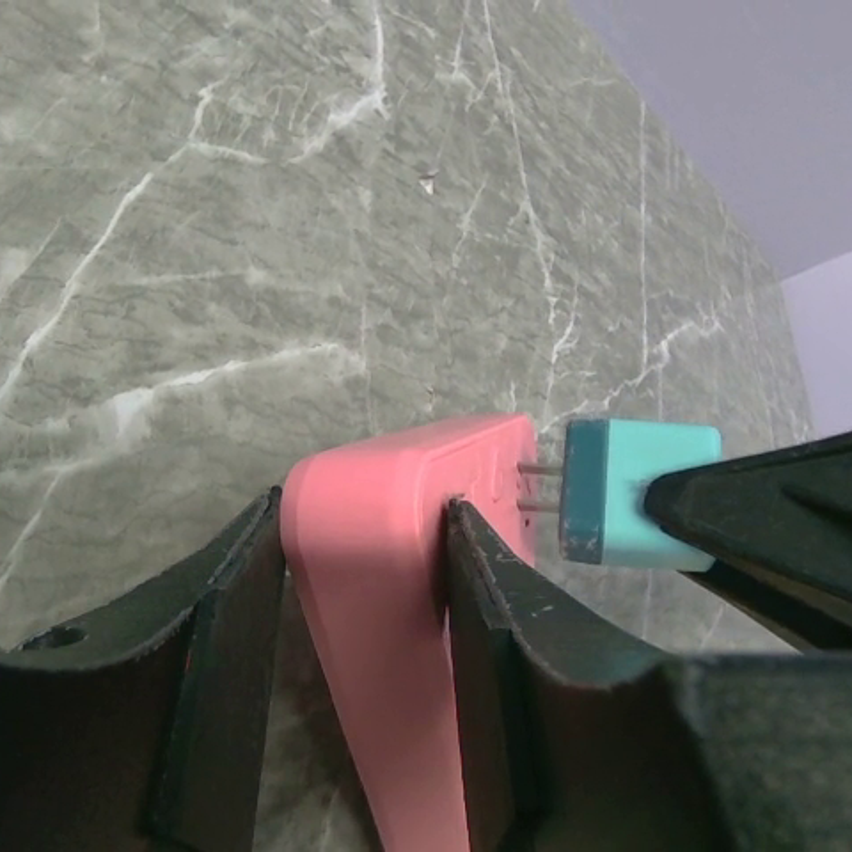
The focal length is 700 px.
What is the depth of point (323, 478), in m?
0.14
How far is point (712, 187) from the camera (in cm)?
69.4
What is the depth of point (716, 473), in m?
0.19
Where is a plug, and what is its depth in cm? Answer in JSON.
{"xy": [639, 492], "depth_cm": 19.8}
